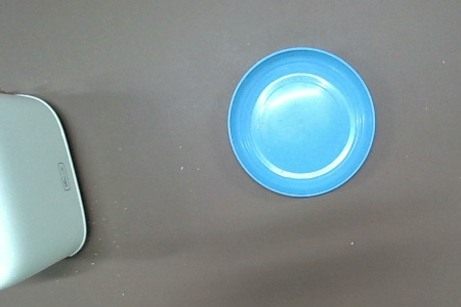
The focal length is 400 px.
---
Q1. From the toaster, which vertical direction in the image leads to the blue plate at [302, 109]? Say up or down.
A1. Up.

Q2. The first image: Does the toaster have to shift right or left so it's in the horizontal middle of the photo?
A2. Right.

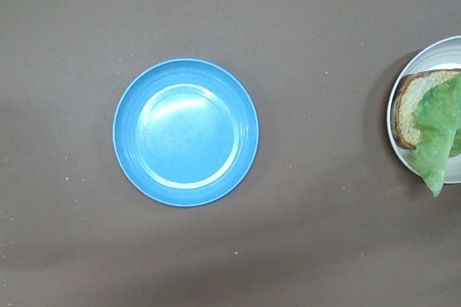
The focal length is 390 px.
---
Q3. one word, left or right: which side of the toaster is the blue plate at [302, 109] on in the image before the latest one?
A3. Right.

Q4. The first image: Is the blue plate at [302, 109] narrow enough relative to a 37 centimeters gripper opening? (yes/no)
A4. Yes.

